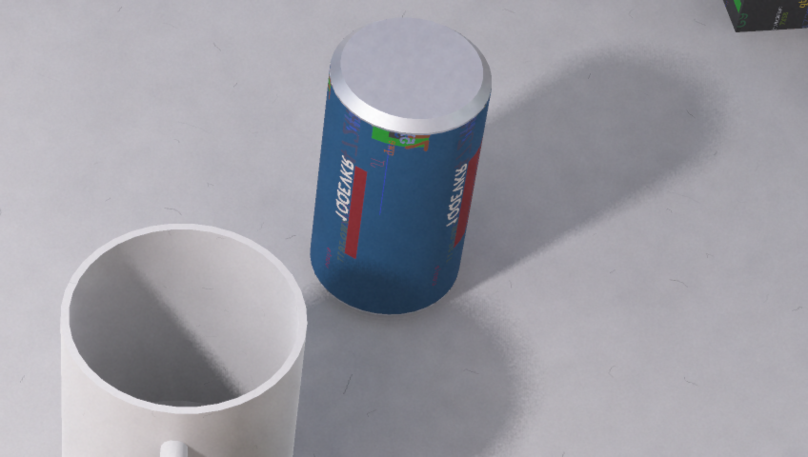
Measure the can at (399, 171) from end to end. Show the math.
True span: about 13.2 cm
Opposite edges: (385, 314), (416, 18)
Span in the image = sqrt((416 - 385)^2 + (314 - 18)^2) = 298 px
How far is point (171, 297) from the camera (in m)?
0.94
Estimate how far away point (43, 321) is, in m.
1.02
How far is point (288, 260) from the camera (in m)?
1.06
